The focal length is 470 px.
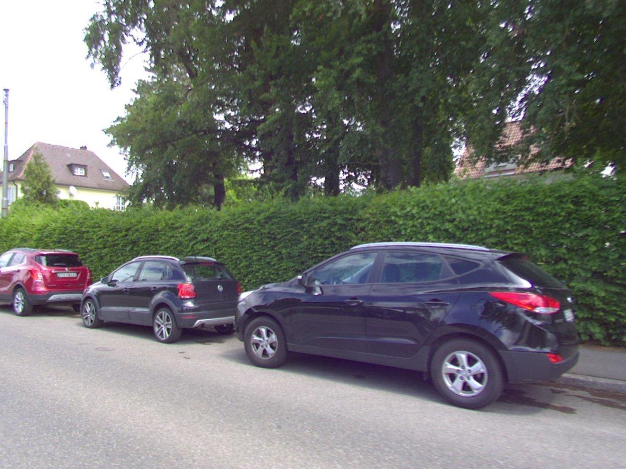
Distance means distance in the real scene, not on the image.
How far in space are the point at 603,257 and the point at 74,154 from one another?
1901 inches

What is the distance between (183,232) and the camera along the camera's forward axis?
1318 centimetres

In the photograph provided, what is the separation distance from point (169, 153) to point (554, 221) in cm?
1809

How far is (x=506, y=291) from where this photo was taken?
4747 millimetres

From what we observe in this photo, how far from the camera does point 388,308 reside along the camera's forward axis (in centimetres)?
530

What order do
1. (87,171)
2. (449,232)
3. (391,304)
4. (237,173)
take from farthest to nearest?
(87,171), (237,173), (449,232), (391,304)

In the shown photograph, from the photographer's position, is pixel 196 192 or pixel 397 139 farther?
pixel 196 192

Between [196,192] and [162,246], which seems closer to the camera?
[162,246]

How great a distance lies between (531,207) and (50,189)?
32.5 meters

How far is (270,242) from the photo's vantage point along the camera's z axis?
443 inches

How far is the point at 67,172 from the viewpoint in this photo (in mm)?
43008

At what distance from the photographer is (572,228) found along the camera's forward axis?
778 centimetres

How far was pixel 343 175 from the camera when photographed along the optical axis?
17.8 meters

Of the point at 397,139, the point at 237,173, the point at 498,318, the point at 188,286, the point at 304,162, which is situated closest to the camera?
the point at 498,318

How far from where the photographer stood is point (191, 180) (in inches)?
853

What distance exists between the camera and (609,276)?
7.79 meters

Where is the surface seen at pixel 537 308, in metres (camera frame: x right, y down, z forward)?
(2.10, 0.68, 4.69)

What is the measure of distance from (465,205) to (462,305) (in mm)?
4169

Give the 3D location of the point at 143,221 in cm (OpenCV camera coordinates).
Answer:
(-529, -38, 1432)

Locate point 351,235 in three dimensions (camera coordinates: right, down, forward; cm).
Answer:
(78, 2, 998)

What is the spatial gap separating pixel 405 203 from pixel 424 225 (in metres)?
0.65

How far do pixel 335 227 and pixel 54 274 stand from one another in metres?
6.95

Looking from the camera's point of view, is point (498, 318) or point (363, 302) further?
point (363, 302)
